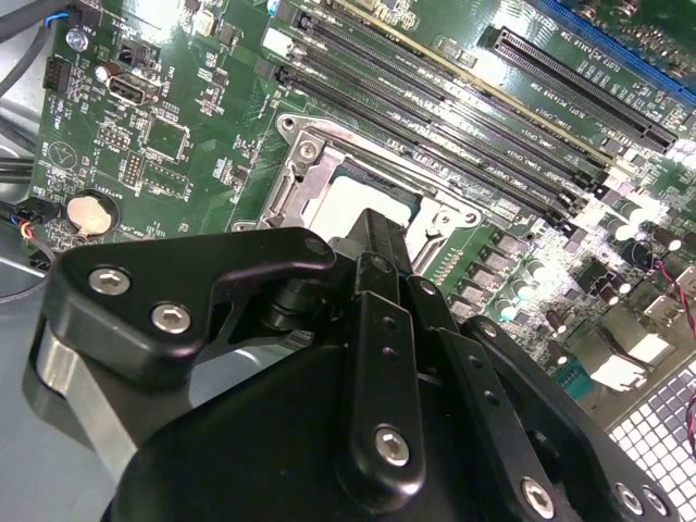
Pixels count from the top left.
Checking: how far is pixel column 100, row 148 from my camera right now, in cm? ~19.1 cm
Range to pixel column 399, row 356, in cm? ~8.6 cm
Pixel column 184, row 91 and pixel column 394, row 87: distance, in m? ~0.088 m
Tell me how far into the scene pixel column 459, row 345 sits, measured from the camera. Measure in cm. ~10.0 cm
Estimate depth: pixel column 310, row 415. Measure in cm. ~7.3 cm
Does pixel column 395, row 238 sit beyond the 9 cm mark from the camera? yes
